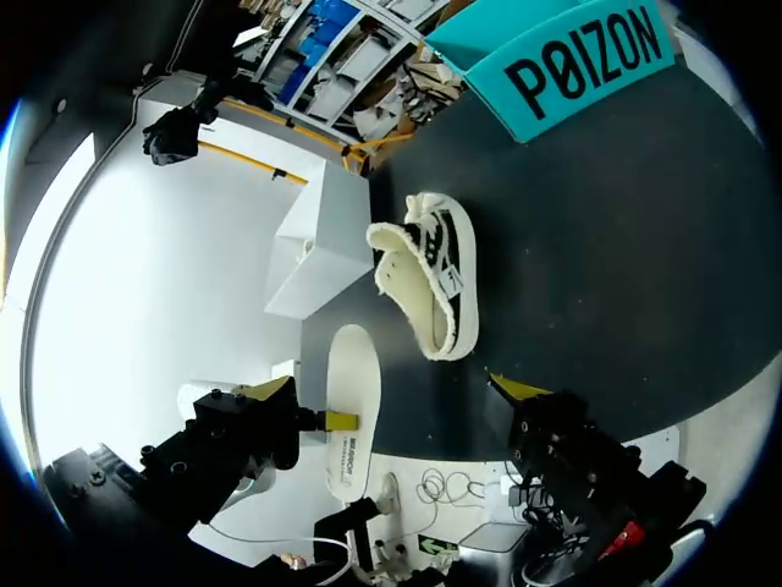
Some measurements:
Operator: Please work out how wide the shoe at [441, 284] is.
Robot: Roughly 5 inches
